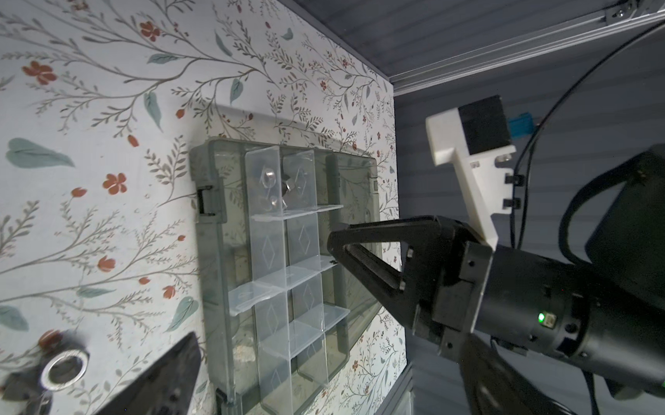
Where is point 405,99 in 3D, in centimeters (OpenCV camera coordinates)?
(20.2, -28.0, 71.8)

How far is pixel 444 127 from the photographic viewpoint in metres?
0.170

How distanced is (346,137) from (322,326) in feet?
1.023

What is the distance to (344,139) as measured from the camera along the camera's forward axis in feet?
1.607

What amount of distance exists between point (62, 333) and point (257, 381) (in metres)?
0.206

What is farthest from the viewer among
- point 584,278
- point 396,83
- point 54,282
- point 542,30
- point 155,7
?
point 396,83

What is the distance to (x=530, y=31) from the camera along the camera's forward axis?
524 millimetres

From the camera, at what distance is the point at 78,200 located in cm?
19.3

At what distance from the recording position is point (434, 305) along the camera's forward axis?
0.155 m

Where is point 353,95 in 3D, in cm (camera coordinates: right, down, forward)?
(4.3, -20.8, 51.7)

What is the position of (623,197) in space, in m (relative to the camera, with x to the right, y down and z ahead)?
(0.153, -0.005, 0.140)

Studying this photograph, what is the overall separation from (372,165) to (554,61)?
421 millimetres

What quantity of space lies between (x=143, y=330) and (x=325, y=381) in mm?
228

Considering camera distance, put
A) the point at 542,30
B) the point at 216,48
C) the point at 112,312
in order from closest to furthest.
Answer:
the point at 112,312
the point at 216,48
the point at 542,30

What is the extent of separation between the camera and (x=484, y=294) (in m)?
0.164

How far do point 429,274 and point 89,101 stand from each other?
277 mm

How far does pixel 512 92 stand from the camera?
58.1 centimetres

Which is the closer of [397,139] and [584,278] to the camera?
[584,278]

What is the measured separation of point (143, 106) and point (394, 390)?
0.735 metres

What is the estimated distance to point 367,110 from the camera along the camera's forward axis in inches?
22.11

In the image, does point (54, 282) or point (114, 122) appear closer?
point (54, 282)

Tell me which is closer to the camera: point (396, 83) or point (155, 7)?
point (155, 7)

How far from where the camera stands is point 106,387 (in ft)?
0.677
